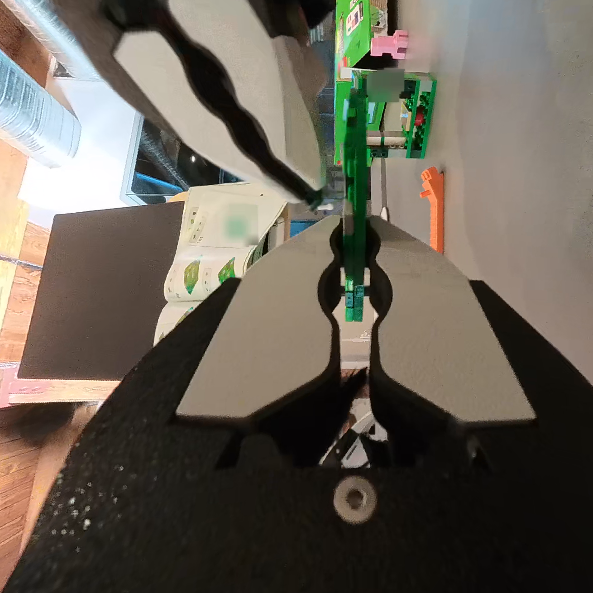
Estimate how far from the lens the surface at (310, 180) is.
about 14.3 centimetres

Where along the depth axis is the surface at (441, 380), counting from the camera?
about 6.9 centimetres

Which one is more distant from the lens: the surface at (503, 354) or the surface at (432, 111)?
the surface at (432, 111)

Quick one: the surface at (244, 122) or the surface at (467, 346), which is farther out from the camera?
the surface at (244, 122)

